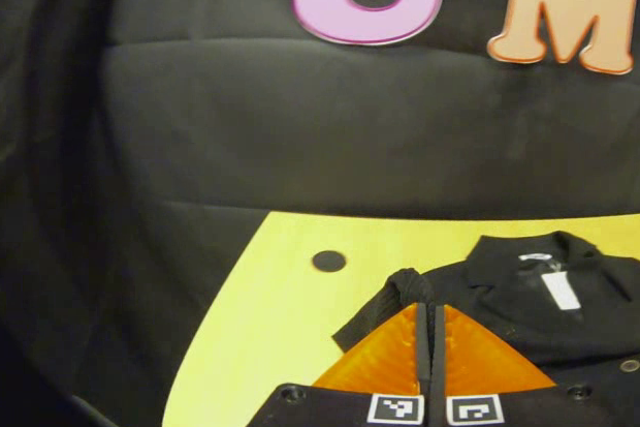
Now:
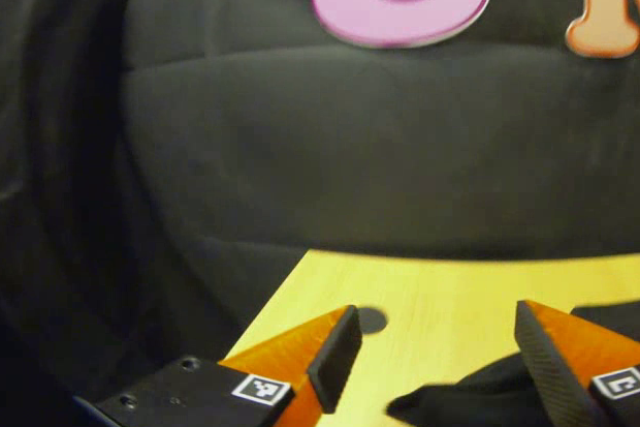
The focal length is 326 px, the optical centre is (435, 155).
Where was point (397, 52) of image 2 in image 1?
[359, 49]
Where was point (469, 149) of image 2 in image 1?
[406, 129]
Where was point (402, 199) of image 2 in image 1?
[350, 167]
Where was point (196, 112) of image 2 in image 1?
[178, 87]
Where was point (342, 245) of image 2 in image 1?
[298, 207]
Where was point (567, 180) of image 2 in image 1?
[481, 157]
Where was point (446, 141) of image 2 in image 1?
[389, 121]
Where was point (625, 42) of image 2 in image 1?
[532, 54]
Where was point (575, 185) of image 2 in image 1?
[488, 161]
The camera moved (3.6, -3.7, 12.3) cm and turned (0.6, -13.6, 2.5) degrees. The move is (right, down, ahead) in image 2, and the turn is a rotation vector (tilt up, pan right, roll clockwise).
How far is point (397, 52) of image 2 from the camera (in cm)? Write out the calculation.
Match in image 1: (359, 49)
Lens distortion: too large to triangulate
Depth ≈ 40.1 cm
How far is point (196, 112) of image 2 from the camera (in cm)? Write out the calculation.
Match in image 1: (178, 87)
Lens distortion: too large to triangulate
Depth ≈ 43.6 cm
